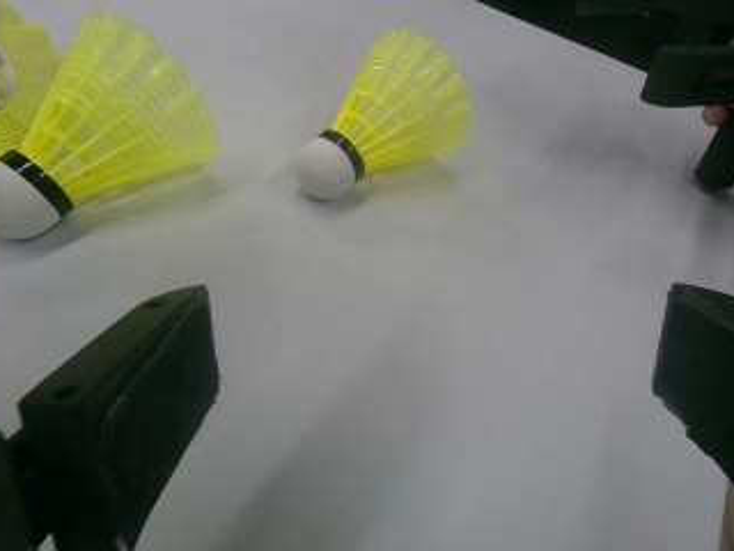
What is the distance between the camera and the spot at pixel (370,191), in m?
Roughly 0.237m
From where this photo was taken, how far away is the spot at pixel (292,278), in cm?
Roughly 19.0cm
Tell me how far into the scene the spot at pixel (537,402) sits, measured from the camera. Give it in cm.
Roughly 17.4cm
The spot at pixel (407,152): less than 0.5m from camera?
Yes
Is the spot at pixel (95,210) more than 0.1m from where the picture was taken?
Yes
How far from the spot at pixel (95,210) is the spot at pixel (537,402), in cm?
Roughly 18.1cm
